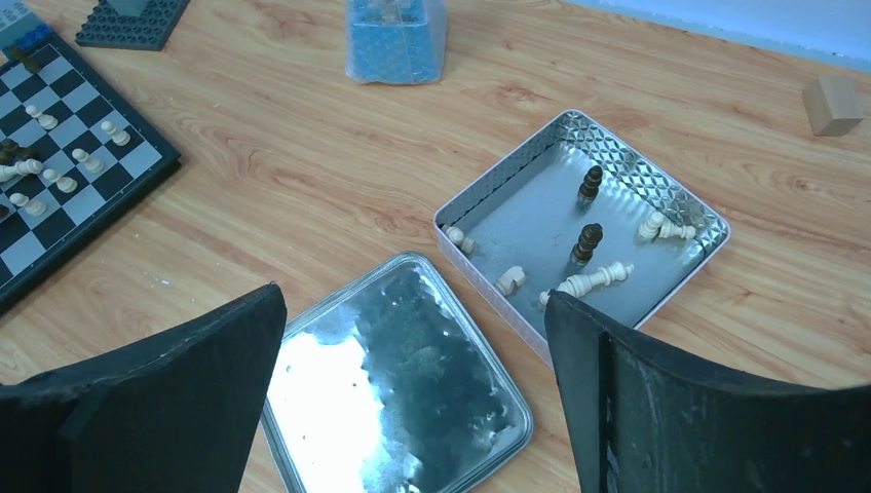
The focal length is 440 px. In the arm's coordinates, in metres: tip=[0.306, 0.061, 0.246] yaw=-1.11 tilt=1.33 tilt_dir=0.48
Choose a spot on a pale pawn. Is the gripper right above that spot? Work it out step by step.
Pale pawn: at (513, 279)
Going straight down, the gripper lands at: (451, 388)
Gap right in the picture ≈ 0.054 m
Gap up in the picture ≈ 0.085 m
Picture right, in the arm's axes = (cos(yaw), sin(yaw)) = (cos(-1.11), sin(-1.11)) = (0.445, -0.896)
Picture up, in the arm's axes = (-sin(yaw), cos(yaw)) = (0.896, 0.445)
Move = gap right × picture right + gap up × picture up = 0.054 × (0.445, -0.896) + 0.085 × (0.896, 0.445) = (0.100, -0.011) m
New position = tip + move = (0.306, 0.061) + (0.100, -0.011) = (0.406, 0.050) m
Length of the move = √(0.100² + (-0.011)²) = 0.101 m
Lined up (within 0.02 m)? 0.101 ≥ 0.02, so no
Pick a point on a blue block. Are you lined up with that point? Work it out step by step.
Blue block: at (398, 36)
Going straight down, the gripper lands at: (451, 388)
Gap right in the picture ≈ -0.044 m
Gap up in the picture ≈ 0.332 m
Picture right, in the arm's axes = (cos(yaw), sin(yaw)) = (cos(-1.11), sin(-1.11)) = (0.445, -0.896)
Picture up, in the arm's axes = (-sin(yaw), cos(yaw)) = (0.896, 0.445)
Move = gap right × picture right + gap up × picture up = -0.044 × (0.445, -0.896) + 0.332 × (0.896, 0.445) = (0.278, 0.187) m
New position = tip + move = (0.306, 0.061) + (0.278, 0.187) = (0.584, 0.248) m
Length of the move = √(0.278² + 0.187²) = 0.335 m
Lined up (within 0.02 m)? 0.335 ≥ 0.02, so no
